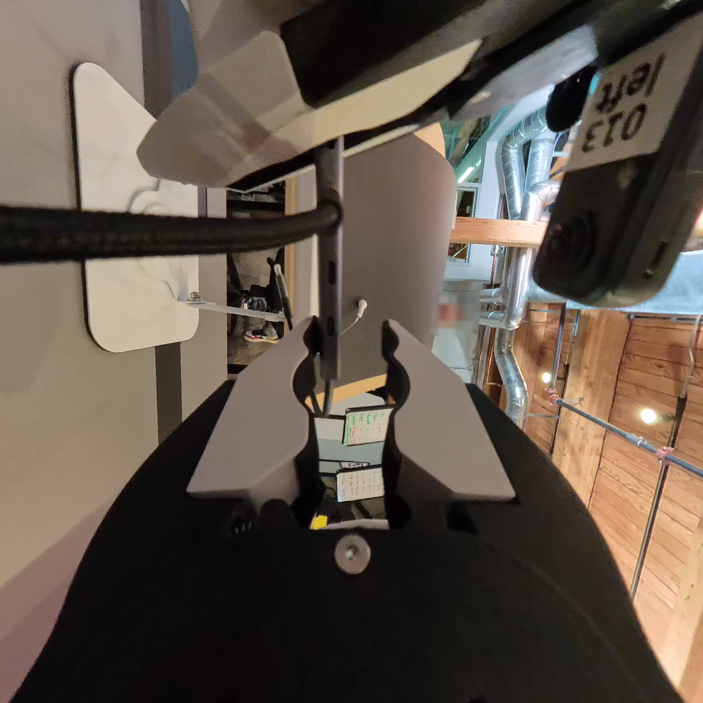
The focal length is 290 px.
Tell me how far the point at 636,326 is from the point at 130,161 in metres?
3.61

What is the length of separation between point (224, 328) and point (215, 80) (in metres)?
0.47

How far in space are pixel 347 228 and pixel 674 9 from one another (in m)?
0.24

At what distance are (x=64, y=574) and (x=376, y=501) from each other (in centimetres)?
419.2

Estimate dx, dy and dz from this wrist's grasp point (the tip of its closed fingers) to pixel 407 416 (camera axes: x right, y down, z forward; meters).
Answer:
(0.015, 0.033, -0.071)

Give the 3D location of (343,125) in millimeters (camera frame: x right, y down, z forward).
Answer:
(-2, -62, 81)

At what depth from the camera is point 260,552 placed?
0.05m

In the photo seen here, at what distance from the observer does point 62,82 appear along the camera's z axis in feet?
0.68

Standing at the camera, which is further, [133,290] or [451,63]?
[133,290]

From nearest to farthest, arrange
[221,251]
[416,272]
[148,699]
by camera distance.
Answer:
[148,699] → [221,251] → [416,272]

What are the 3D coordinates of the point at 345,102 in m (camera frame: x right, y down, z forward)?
(-0.002, -0.059, 0.069)

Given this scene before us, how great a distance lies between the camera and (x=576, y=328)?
2825 millimetres

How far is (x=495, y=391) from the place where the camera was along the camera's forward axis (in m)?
4.09

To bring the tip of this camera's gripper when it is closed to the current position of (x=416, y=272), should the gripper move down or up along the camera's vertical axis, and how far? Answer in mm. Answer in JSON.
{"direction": "up", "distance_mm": 94}

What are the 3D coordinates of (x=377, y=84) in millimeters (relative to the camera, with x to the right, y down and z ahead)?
(6, -60, 67)

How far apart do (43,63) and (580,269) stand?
0.34 meters

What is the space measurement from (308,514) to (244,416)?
45.7cm

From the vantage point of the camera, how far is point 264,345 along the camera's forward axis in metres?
3.20

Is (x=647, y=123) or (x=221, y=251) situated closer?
(x=221, y=251)

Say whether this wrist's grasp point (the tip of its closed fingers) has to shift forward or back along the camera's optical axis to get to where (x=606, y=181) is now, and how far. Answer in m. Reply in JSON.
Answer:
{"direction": "back", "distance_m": 0.055}

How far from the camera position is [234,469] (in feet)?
0.22

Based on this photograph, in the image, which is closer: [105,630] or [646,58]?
[105,630]

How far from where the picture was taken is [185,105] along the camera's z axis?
0.235ft

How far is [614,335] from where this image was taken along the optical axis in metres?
2.71

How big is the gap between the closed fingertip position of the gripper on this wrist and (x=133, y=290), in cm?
24.8

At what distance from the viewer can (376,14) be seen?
0.06m

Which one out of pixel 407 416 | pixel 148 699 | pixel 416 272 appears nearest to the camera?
pixel 148 699
